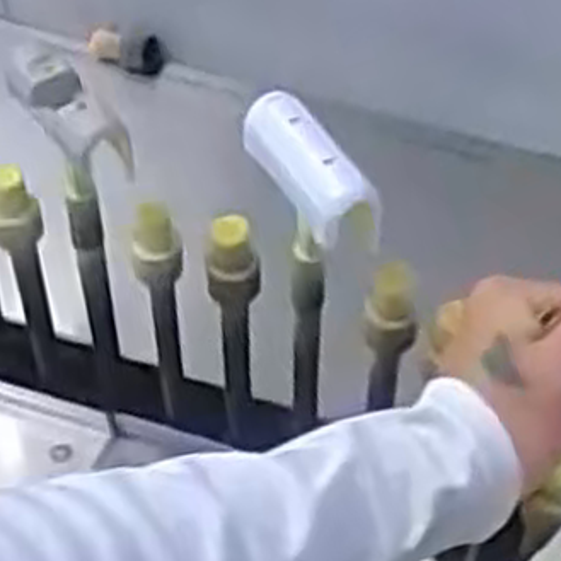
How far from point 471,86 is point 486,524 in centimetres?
43.8

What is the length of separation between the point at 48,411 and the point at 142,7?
0.969 feet

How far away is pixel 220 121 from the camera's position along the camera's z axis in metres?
1.01

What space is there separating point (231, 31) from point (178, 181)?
0.667 feet

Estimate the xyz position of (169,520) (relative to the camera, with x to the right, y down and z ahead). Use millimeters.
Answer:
(-39, 84, 477)

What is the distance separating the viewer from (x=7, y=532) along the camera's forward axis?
0.45 m

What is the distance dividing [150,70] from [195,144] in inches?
3.36

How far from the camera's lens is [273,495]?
50.2 cm

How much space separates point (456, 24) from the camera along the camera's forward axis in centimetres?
82.4

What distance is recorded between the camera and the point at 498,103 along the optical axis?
899 mm

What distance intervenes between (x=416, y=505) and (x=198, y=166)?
596 millimetres

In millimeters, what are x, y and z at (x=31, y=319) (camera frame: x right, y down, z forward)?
(-147, 23, 799)

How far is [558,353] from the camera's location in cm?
51.9

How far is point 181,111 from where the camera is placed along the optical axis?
39.74 inches

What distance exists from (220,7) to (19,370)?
276 mm

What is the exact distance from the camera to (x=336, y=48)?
891mm

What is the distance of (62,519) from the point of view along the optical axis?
464 millimetres

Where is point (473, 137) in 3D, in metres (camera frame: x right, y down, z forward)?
(0.137, -0.102, 0.940)
